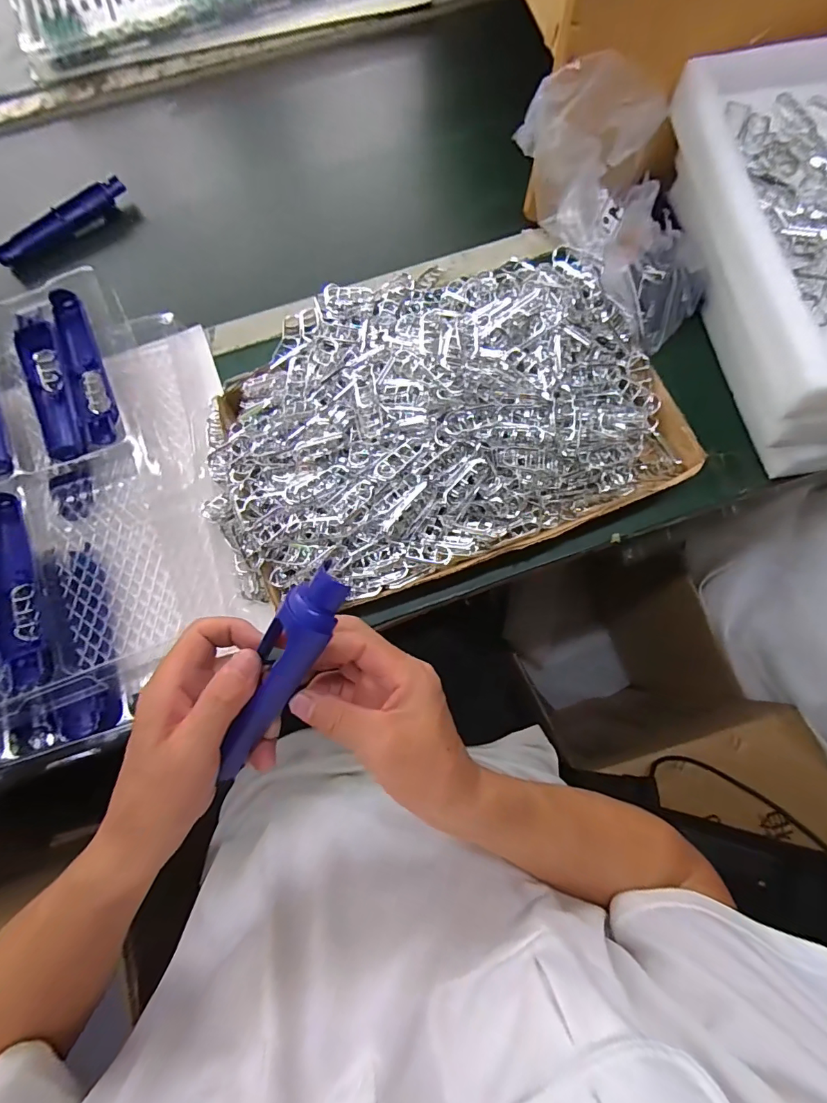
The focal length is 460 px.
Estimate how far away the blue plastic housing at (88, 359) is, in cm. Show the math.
Edge pixels: (59, 288), (108, 445)
True size ≈ 16.5 cm
Size in the image = sqrt((108 - 59)^2 + (445 - 288)^2) = 164 px
Depth = focal length * true size / size in the image = 460 * 16.5 / 164 = 46.3 cm
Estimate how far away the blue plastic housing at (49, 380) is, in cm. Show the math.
Edge pixels: (27, 315), (71, 460)
True size ≈ 15.2 cm
Size in the image = sqrt((71 - 27)^2 + (460 - 315)^2) = 152 px
Depth = focal length * true size / size in the image = 460 * 15.2 / 152 = 46.0 cm
